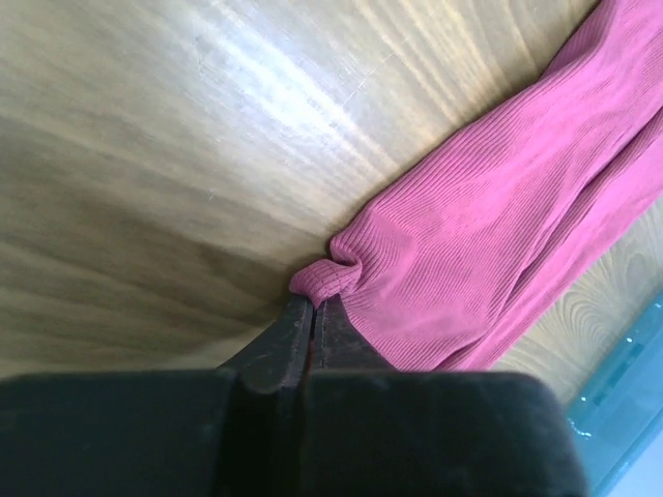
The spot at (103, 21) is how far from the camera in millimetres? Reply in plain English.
I'd say 81 millimeters.

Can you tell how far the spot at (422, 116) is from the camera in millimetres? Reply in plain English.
141 millimeters, roughly.

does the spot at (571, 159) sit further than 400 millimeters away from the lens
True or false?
False

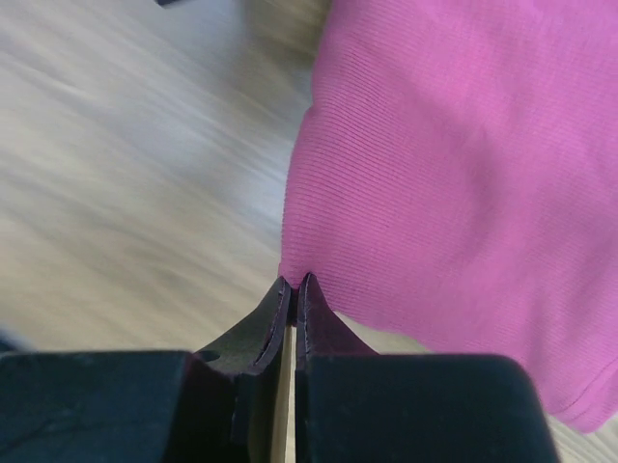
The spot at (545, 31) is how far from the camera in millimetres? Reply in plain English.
I'd say 152 millimeters.

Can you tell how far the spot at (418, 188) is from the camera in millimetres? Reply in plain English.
168 millimeters, roughly.

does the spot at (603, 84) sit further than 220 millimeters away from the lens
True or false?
False

